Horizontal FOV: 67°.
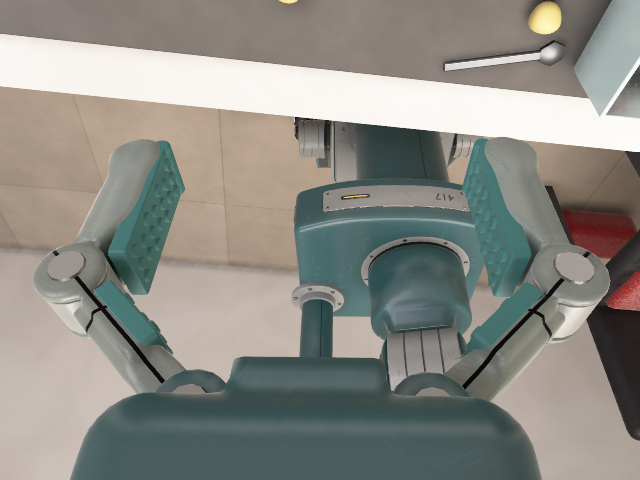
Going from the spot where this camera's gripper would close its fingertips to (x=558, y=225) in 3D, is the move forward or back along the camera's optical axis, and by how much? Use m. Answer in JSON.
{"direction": "back", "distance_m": 0.024}

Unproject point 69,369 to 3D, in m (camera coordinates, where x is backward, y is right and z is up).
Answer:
(-1.813, -0.933, -0.482)

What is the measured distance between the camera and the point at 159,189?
0.107 meters

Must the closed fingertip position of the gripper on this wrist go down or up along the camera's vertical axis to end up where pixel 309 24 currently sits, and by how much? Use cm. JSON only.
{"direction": "up", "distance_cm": 21.7}

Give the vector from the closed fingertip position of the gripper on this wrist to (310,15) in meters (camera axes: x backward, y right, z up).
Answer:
(-0.408, -0.011, 0.224)

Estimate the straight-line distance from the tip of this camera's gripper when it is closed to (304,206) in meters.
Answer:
0.597

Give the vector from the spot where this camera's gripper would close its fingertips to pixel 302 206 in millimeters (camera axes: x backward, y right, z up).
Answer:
(-598, -26, 30)

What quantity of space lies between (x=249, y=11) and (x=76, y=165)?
4.756 feet

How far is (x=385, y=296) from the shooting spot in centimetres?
67.6

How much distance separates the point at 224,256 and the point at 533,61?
5.676ft

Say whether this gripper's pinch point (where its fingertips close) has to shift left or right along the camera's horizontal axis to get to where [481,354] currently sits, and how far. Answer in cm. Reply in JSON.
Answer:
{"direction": "right", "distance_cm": 2.6}

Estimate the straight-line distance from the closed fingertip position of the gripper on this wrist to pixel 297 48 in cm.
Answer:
48.2

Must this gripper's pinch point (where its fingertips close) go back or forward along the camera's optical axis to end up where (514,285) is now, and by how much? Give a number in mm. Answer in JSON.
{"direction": "back", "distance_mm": 21}

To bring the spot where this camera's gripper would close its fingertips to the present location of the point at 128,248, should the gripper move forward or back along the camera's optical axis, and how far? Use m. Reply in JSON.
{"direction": "back", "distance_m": 0.025}

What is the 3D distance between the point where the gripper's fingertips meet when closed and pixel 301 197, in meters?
0.613

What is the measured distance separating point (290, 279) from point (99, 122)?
100.0 centimetres

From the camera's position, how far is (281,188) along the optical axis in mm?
1802

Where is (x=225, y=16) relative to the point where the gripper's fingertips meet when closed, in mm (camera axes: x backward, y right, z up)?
(-411, -103, 224)

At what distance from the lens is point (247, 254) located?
6.953 ft

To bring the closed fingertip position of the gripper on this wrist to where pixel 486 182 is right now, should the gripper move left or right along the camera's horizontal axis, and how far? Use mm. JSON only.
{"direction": "right", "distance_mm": 35}
